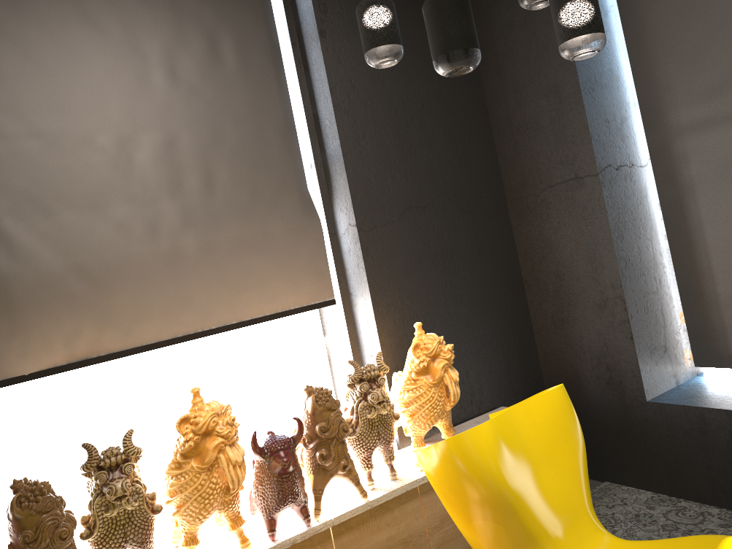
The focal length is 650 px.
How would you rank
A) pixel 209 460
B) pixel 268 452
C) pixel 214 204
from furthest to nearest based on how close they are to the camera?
pixel 214 204 → pixel 268 452 → pixel 209 460

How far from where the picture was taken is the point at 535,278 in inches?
152

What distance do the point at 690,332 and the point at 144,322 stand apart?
2.86 meters

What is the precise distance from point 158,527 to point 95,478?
0.77 m

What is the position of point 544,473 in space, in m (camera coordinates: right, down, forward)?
(0.65, 0.72, 2.42)

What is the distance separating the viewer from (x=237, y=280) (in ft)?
10.5

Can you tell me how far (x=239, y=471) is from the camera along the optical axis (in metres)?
2.41

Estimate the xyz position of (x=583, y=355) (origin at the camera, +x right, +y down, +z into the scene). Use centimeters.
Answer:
(123, 45, 369)

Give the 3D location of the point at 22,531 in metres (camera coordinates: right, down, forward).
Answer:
(-1.07, 0.80, 2.08)

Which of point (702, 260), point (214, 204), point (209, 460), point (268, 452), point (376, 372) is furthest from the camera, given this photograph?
point (702, 260)

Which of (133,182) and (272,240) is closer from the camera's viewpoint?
(133,182)

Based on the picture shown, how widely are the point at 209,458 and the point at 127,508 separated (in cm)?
30

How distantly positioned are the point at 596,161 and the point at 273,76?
5.81 ft

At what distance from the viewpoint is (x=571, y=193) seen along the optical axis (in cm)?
352

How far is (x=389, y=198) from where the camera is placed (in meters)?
3.46

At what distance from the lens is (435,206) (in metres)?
3.63

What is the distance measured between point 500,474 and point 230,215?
1772 millimetres

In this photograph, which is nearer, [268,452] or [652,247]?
[268,452]

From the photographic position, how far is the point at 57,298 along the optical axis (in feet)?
9.01

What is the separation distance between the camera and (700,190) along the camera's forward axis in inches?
133

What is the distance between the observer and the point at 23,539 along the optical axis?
2.07 metres

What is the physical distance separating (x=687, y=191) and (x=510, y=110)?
1.07m

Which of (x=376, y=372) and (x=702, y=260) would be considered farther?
(x=702, y=260)
